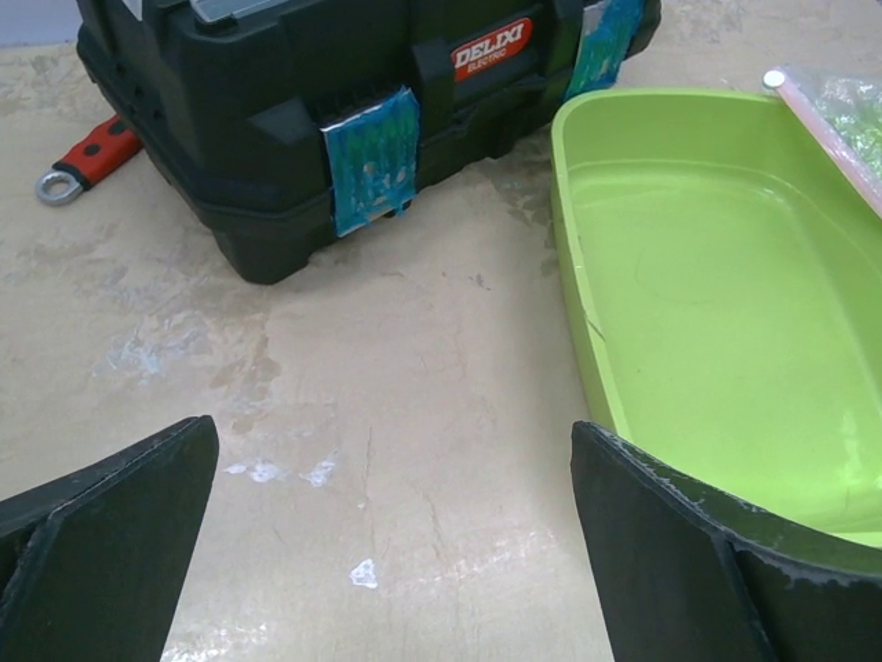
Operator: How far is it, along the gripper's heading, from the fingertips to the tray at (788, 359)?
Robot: ~8.5 in
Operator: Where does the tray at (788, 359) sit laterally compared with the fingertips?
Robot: right 11.8 in
